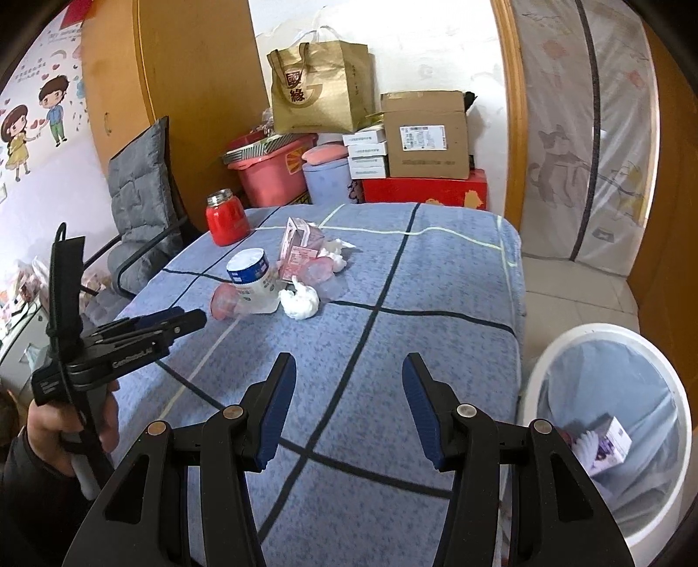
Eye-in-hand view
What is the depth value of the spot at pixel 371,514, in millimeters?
129 mm
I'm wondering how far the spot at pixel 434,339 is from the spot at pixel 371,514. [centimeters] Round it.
16 cm
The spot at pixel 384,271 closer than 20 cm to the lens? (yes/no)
no
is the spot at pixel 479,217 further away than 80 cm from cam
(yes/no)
no
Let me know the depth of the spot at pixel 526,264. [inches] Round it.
43 in
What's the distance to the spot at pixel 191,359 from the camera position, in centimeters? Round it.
27 cm
